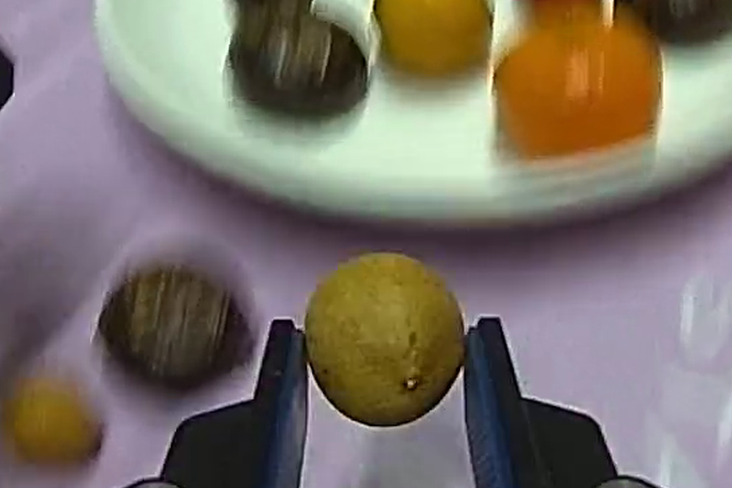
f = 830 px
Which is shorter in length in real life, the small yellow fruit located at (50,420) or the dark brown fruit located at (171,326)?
The small yellow fruit
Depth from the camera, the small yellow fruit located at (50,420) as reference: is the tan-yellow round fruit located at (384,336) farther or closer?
Closer
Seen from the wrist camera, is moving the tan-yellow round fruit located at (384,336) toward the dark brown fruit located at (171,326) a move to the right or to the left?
Left
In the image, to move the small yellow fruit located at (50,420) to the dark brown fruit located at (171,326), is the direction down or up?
Up
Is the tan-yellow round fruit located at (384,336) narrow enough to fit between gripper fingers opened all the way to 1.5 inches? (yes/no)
Yes
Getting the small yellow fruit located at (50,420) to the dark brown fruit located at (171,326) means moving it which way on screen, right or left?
Right
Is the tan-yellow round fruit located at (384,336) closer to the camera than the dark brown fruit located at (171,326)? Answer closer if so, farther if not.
Closer
